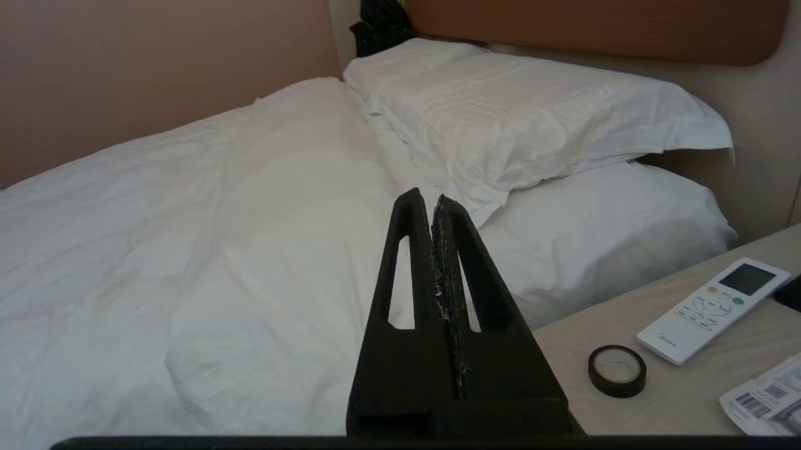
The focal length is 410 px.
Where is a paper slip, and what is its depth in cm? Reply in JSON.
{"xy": [766, 400], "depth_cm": 35.9}
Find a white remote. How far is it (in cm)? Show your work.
Location: (713, 310)
Edges: (699, 287), (729, 327)
Apparent span = sqrt((729 - 699)**2 + (327 - 287)**2) = 50 px
Real span ~ 5.4 cm
Depth = focal length * real span / apparent span = 410 * 5.4 / 50 = 44.3 cm
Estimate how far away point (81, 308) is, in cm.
61.6
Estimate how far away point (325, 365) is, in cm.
42.6
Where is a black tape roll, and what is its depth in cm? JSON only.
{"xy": [617, 370], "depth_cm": 42.6}
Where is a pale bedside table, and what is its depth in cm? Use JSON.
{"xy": [668, 394], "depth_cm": 40.2}
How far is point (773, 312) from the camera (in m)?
0.441
